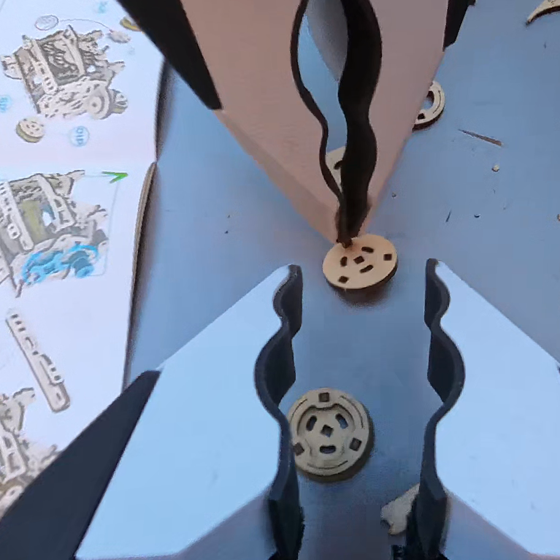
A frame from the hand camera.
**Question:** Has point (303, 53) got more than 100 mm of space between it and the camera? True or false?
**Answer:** true

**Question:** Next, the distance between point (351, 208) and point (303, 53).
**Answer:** 96 mm

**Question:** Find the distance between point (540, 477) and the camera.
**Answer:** 65 mm

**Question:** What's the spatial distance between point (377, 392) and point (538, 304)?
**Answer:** 63 mm

